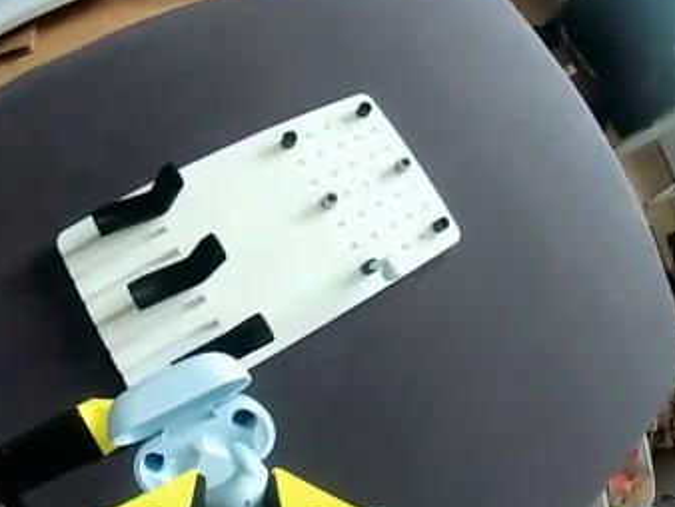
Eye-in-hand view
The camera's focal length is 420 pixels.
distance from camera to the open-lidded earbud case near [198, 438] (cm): 11.9
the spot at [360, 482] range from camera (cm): 29.3
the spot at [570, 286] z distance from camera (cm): 40.9
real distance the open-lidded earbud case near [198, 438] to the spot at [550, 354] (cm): 36.9
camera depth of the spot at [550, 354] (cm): 37.9
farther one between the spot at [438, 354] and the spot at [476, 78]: spot at [476, 78]
